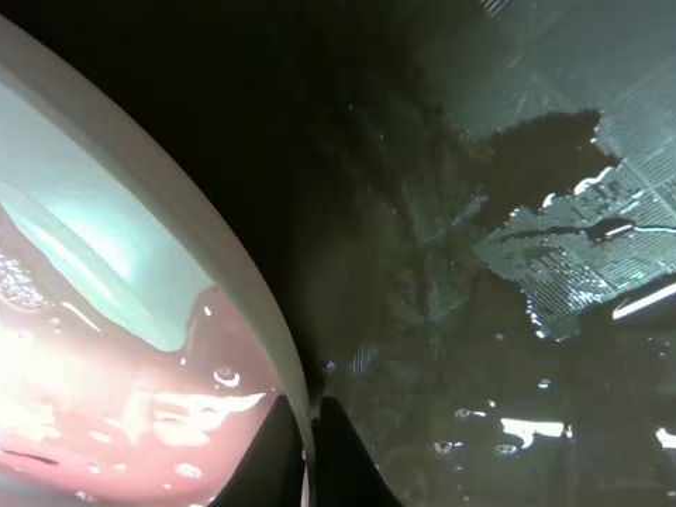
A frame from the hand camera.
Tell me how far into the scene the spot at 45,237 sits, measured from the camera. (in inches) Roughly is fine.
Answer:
That's 3 in.
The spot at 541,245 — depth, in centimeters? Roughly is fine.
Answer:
Somewhere near 7 cm.
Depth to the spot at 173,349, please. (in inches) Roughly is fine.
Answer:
4 in or so.
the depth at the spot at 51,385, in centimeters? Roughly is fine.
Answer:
11 cm or so.
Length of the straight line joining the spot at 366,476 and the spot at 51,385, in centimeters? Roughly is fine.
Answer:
Roughly 9 cm in a straight line.
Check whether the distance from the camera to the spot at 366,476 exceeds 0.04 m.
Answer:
yes
